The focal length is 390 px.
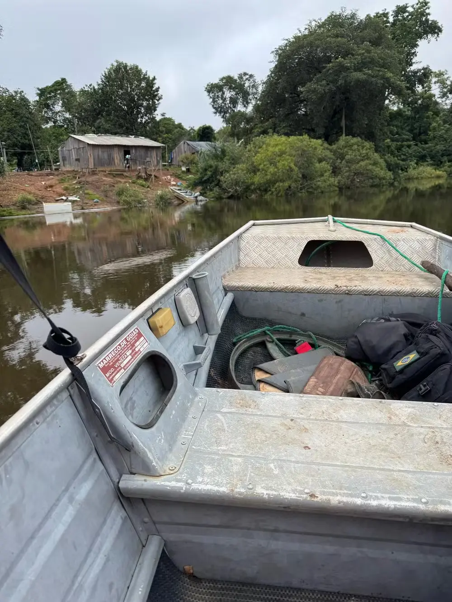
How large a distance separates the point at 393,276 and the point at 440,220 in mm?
15787

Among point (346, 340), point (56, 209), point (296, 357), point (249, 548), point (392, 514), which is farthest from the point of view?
point (56, 209)

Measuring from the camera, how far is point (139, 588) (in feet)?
4.79

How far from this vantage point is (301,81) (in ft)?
124

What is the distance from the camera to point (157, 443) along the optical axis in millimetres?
1654

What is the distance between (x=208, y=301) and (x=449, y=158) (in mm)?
53609

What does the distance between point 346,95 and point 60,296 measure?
36.2m

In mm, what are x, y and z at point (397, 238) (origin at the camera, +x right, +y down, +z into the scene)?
(2034, -747, 4656)

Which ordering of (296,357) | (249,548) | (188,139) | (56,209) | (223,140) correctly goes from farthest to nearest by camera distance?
(188,139)
(223,140)
(56,209)
(296,357)
(249,548)

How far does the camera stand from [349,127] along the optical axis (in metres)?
38.8

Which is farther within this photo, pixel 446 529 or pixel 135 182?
pixel 135 182

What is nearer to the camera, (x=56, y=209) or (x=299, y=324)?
(x=299, y=324)

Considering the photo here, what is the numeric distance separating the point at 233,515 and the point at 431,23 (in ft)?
205

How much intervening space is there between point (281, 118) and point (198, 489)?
1660 inches

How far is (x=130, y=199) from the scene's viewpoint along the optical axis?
1190 inches

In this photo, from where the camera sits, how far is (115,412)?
1534 mm

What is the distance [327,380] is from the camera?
8.84ft

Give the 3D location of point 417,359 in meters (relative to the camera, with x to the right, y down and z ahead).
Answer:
(1.26, 0.38, 2.58)

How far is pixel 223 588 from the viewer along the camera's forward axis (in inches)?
67.3

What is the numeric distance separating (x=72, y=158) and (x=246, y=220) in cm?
2551

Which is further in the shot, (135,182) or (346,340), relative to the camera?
(135,182)

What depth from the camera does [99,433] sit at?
1536 millimetres

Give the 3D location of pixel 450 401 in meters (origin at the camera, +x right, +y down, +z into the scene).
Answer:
(1.27, 0.57, 2.22)
